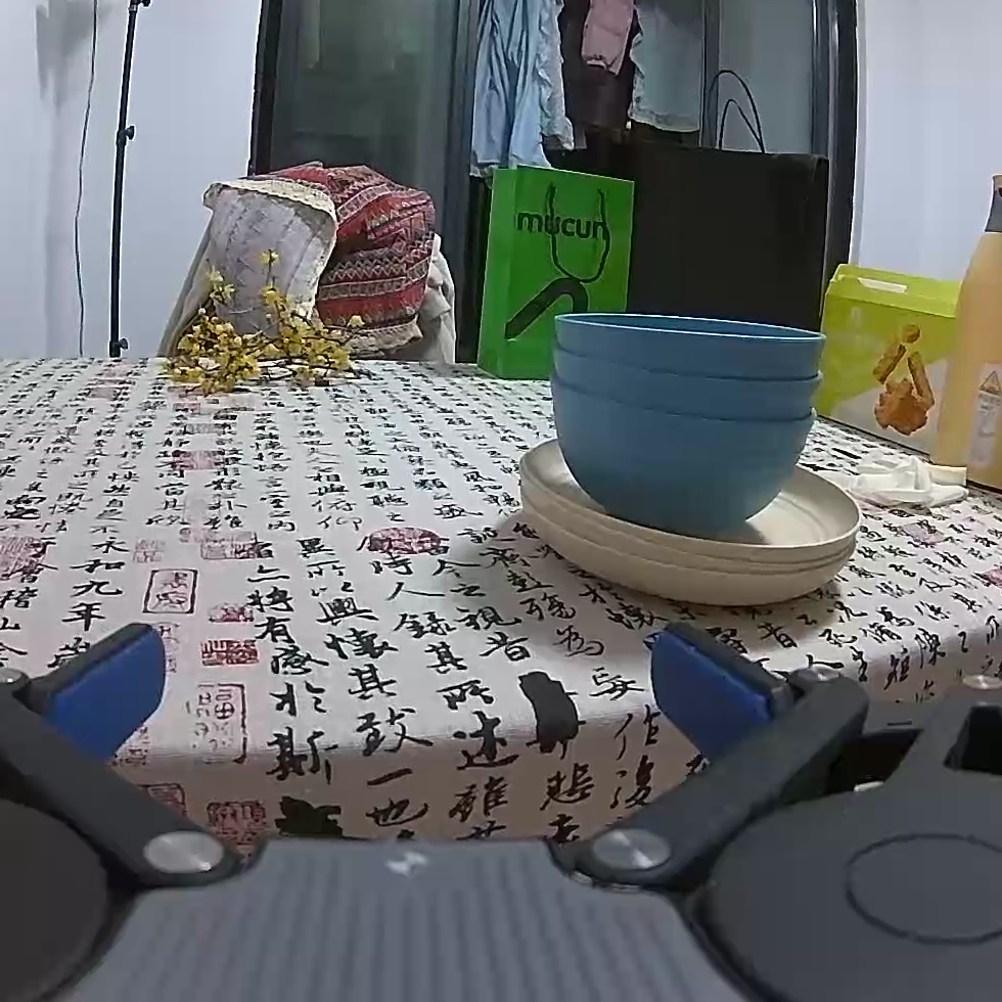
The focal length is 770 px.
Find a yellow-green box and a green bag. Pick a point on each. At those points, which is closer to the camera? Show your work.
Yellow-green box: at (891, 325), depth ≈ 78.8 cm
Green bag: at (561, 229), depth ≈ 96.2 cm
Depths: 78.8 < 96.2
Closer: yellow-green box
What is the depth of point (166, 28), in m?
1.98
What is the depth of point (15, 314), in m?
1.80
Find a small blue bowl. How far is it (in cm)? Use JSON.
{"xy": [681, 345], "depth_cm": 34.6}
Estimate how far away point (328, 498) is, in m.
0.50
